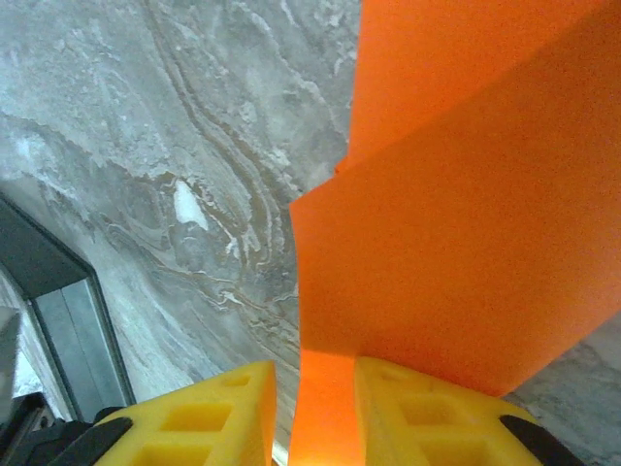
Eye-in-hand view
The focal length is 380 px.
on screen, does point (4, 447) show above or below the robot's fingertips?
below

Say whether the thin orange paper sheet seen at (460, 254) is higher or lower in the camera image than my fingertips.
higher

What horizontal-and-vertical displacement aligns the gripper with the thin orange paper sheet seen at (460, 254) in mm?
right 25 mm / up 40 mm

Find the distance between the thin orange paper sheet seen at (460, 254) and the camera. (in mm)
68 mm

